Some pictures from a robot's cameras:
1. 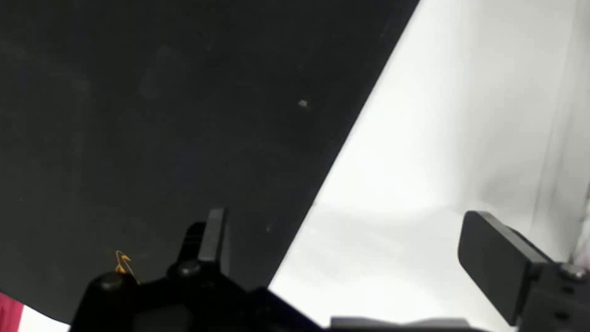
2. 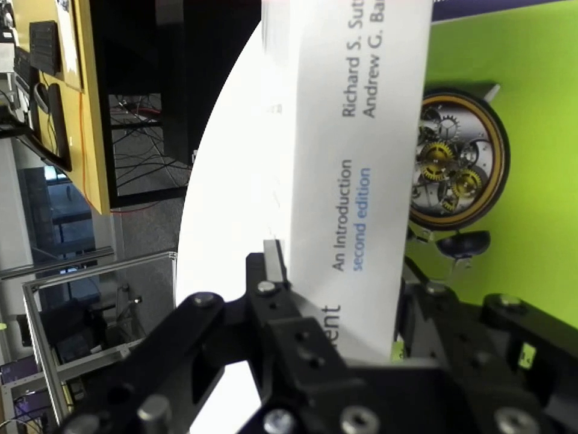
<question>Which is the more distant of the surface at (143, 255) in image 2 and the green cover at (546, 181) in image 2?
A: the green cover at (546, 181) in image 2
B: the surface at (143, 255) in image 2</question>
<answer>B</answer>
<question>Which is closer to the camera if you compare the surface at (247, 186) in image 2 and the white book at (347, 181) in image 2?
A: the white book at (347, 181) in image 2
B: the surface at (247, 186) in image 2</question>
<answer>A</answer>
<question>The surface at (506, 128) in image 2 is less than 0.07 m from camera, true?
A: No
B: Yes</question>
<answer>A</answer>
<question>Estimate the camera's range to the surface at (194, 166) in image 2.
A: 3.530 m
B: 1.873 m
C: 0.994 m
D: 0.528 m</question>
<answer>D</answer>
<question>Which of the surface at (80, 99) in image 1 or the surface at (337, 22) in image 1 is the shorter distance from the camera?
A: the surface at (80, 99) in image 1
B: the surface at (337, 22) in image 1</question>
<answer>B</answer>
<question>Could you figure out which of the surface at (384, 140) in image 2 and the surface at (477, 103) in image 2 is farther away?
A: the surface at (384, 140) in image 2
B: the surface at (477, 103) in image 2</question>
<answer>B</answer>
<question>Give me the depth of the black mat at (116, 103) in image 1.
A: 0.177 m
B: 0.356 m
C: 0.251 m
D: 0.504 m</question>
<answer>A</answer>
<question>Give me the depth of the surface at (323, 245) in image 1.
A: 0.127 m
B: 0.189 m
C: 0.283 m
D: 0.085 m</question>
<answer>B</answer>
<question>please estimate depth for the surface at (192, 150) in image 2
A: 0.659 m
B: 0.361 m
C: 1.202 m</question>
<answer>C</answer>
